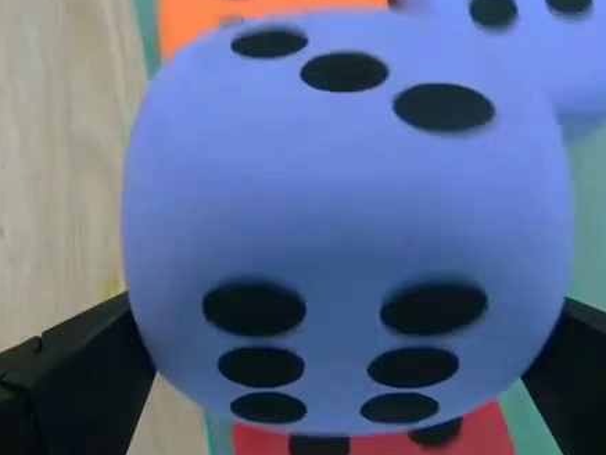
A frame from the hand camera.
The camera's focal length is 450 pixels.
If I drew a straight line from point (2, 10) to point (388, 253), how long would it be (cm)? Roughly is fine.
25
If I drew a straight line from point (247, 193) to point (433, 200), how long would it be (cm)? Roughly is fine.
3
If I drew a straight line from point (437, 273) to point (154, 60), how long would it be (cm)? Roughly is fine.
20
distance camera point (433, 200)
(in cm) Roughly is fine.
7
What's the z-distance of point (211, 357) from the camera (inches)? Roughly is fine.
3
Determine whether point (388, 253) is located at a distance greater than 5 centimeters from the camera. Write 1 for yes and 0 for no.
1
